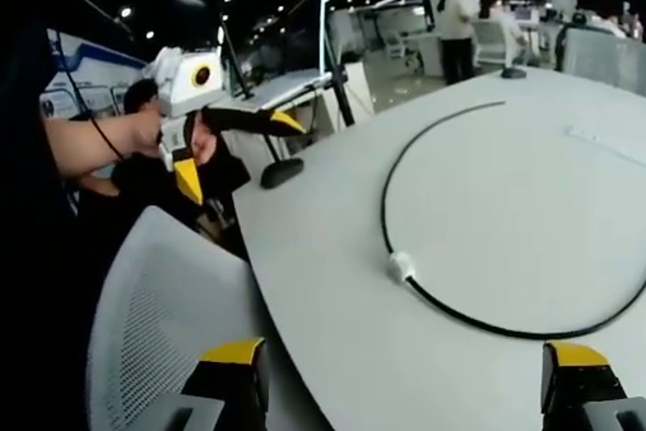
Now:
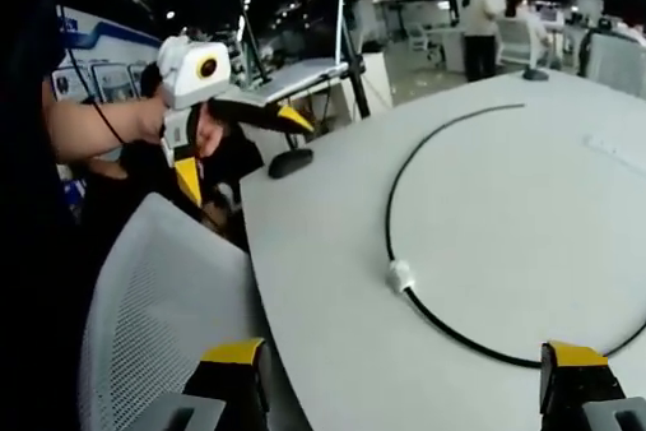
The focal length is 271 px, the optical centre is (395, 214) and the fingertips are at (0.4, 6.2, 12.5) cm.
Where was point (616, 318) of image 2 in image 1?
[604, 292]
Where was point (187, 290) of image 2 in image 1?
[190, 298]
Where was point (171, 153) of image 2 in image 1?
[170, 157]
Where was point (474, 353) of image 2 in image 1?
[477, 333]
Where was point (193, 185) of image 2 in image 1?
[194, 185]
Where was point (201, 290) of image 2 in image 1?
[203, 298]
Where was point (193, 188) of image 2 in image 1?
[194, 187]
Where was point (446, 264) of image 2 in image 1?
[443, 253]
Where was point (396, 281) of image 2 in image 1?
[398, 272]
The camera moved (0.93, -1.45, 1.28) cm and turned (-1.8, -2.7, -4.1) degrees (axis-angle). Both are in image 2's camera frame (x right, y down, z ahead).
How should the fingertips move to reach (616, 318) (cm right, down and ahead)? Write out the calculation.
In image 1: (604, 292)
Lens distortion: too large to triangulate
Depth by eye ~ 17.8 cm
Right of the camera ~ 20.9 cm
Down from the camera ~ 9.8 cm
From the fingertips = (right, down, depth) - fingertips = (20.9, 9.8, 17.8) - (0.4, 6.2, 12.5) = (20.5, 3.6, 5.3) cm
Between the fingers? no
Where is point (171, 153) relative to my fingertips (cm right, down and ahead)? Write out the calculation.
In image 1: (170, 157)
Lens distortion: too large to triangulate
Depth by eye ~ 19.0 cm
Right of the camera ~ -21.7 cm
Down from the camera ~ -5.9 cm
From the fingertips = (right, down, depth) - fingertips = (-21.7, -5.9, 19.0) - (0.4, 6.2, 12.5) = (-22.1, -12.1, 6.5) cm
Between the fingers? no
